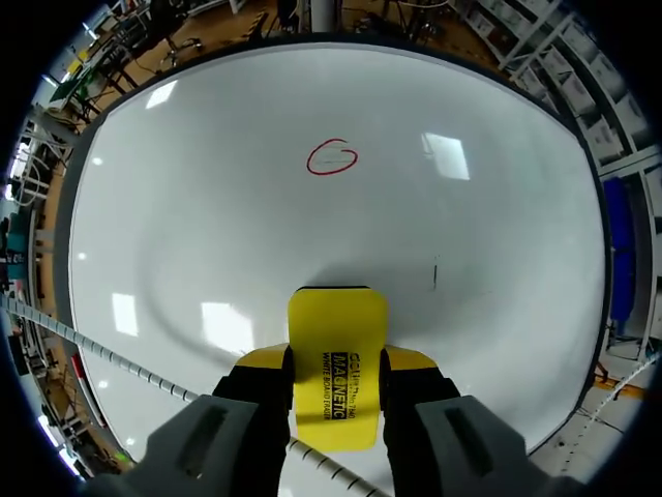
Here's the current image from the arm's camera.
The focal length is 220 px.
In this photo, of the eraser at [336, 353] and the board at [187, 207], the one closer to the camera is the eraser.
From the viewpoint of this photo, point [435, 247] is 14.1 cm away.
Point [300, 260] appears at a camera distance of 13.7 cm.
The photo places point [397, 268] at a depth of 13.9 cm.
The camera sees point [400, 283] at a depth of 13.8 cm.
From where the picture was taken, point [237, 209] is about 13.8 cm away.
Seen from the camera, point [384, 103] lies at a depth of 14.8 cm.
